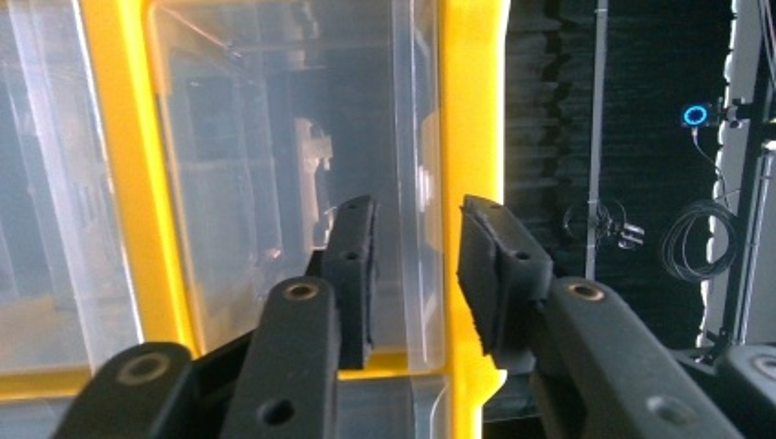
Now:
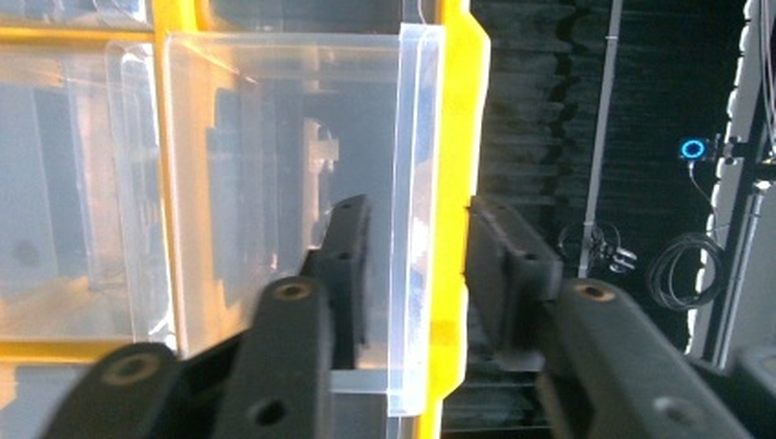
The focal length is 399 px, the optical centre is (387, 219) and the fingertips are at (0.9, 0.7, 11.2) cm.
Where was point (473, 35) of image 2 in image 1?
out of view
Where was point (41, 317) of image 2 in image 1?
[2, 346]
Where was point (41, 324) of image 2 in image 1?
[3, 355]
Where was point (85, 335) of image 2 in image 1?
[54, 363]
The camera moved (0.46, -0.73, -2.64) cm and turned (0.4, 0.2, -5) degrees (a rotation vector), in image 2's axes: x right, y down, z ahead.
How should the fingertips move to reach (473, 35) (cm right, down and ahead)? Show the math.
Same point in image 1: out of view, so can't triangulate
Estimated depth ≈ 12.8 cm
Right of the camera = (x - centre x) × depth / focal length = (473 - 387) × 12.8 / 399 = 2.8 cm
Down from the camera = (y - centre y) × depth / focal length = (35 - 219) × 12.8 / 399 = -5.9 cm
Offset = (right, down, depth) - fingertips = (2.8, -5.9, 12.8) - (0.9, 0.7, 11.2) = (1.9, -6.6, 1.6) cm
Between the fingers? no
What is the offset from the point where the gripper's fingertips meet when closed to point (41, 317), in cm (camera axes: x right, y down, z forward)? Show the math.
Same point in image 1: (2, 346)
Lens distortion: small
Corrected for the turn = (2, 346) rotated by (-0.4, -0.2, 5) degrees = (-11, 315)
Parallax in x = -11 - 41 = -52 px
Pixels from centre = -11 - 387 = -398 px
Depth = (focal length × move right - pixels from centre × move ahead) / parallax = (399 × 0.46 - (-398) × (-2.64)) / (-52) = (183.54 - 1050.72) / (-52) = -867.18 / (-52) = 16.7 cm
Right of the camera ≈ -14.6 cm
Down from the camera ≈ 4.2 cm
Offset = (right, down, depth) - fingertips = (-14.6, 4.2, 16.7) - (0.9, 0.7, 11.2) = (-15.5, 3.5, 5.5) cm
Between the fingers? no
